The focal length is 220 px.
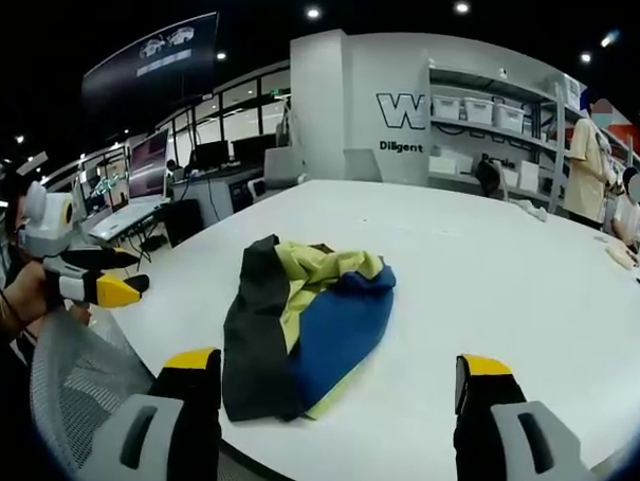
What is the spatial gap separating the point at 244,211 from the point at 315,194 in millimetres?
318

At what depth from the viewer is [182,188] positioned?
92.16 inches

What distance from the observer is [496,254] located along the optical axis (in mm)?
409

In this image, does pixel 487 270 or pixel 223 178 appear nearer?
pixel 487 270

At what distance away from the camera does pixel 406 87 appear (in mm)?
2083

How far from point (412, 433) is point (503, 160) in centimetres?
297.1

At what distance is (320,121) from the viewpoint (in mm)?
2416

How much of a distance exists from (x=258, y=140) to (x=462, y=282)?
3.617m

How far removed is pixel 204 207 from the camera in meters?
2.289

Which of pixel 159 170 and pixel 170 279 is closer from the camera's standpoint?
pixel 170 279

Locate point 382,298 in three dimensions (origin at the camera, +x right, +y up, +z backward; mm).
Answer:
(91, -84, -311)

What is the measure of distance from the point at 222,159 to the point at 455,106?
9.544 ft

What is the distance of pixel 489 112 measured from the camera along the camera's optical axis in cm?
136.0

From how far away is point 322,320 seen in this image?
264 mm

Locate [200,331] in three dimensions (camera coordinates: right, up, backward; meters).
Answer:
(-0.182, -0.132, -0.281)

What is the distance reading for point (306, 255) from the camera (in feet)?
1.187

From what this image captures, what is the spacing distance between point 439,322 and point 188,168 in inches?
127.05

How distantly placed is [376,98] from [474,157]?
4.536 feet

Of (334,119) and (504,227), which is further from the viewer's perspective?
(334,119)

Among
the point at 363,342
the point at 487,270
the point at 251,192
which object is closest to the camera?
the point at 363,342

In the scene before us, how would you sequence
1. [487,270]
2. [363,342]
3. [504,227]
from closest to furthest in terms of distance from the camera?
[363,342] → [487,270] → [504,227]

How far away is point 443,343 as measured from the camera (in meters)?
0.231

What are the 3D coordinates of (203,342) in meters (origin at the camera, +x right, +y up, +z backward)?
(-0.167, -0.141, -0.261)
